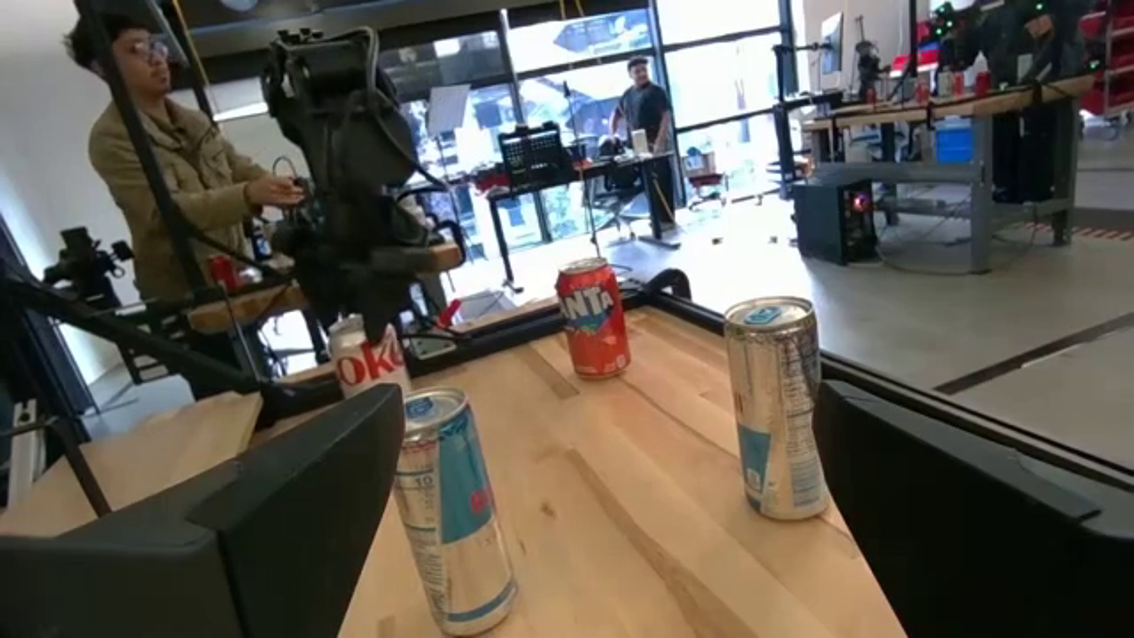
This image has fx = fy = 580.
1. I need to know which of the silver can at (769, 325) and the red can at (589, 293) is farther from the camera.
The red can is farther.
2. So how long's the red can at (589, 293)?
Roughly 12.6 cm at its longest.
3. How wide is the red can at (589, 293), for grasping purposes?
Looks like 6.2 cm.
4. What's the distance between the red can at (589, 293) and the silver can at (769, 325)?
approx 28.9 cm
